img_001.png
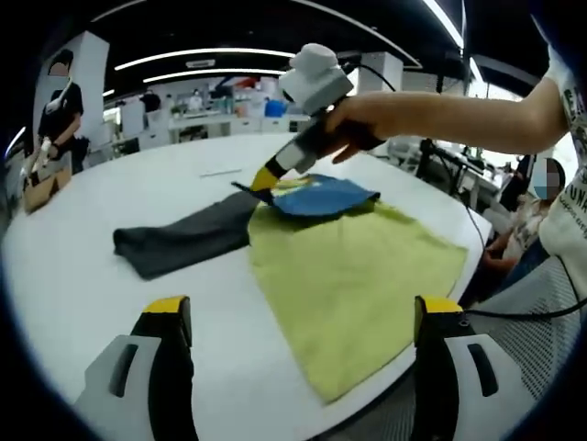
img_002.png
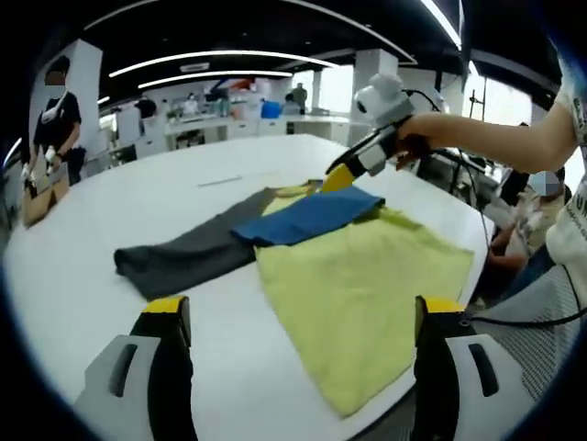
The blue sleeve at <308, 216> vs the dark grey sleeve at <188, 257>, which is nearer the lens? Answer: The dark grey sleeve
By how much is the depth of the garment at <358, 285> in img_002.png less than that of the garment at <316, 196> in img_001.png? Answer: 15.0 cm
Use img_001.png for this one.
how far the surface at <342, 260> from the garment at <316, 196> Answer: 16.3 cm
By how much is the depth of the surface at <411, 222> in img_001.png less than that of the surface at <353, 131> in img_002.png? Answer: 334.6 cm
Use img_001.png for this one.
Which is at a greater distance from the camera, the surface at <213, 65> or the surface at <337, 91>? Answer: The surface at <213, 65>
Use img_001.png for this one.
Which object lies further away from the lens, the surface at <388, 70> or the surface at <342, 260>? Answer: The surface at <388, 70>
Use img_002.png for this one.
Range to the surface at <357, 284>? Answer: 24.7 cm
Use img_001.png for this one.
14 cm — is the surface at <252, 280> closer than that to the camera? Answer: Nope
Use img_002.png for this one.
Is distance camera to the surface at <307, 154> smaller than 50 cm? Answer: Nope
